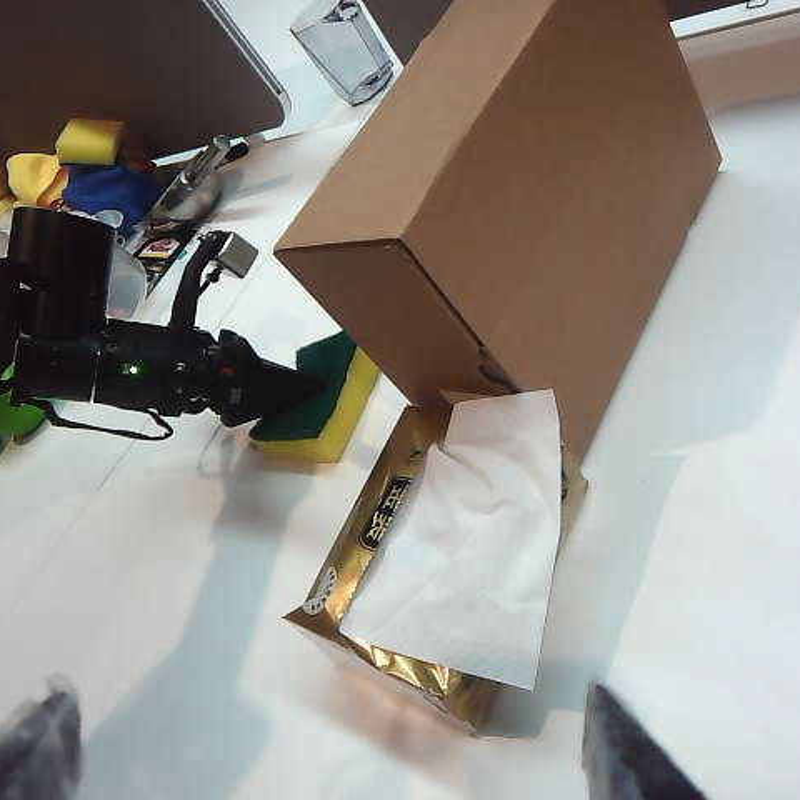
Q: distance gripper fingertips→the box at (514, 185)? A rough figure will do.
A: The box at (514, 185) sits 28 cm from the gripper's fingertips.
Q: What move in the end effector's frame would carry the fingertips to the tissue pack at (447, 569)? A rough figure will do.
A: The TCP reaches the tissue pack at (447, 569) after a tool-frame translation of 2 cm right, 16 cm down and 19 cm forward.
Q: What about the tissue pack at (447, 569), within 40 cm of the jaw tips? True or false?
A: true
